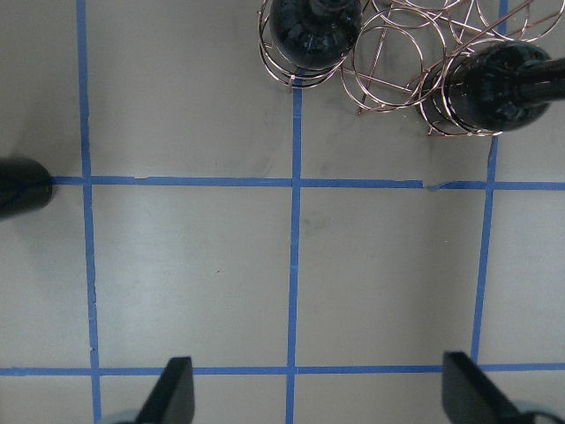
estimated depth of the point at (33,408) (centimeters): 51
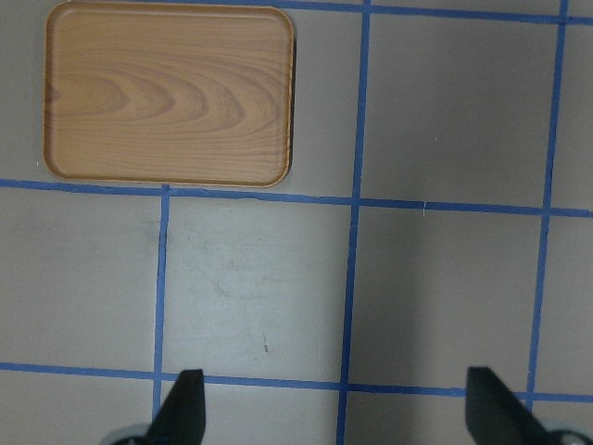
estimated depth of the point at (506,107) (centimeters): 53
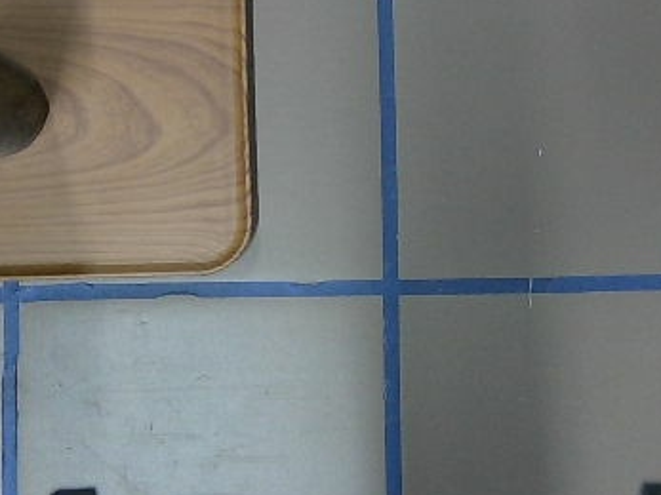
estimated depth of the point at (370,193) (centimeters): 56
